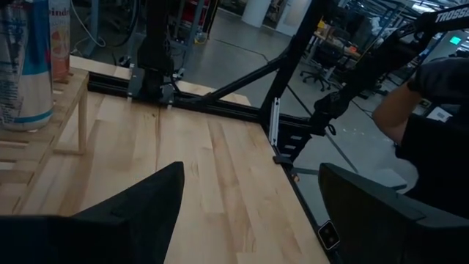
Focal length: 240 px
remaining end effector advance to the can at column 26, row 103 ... 12.6 centimetres
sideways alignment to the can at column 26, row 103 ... 21.3 centimetres left
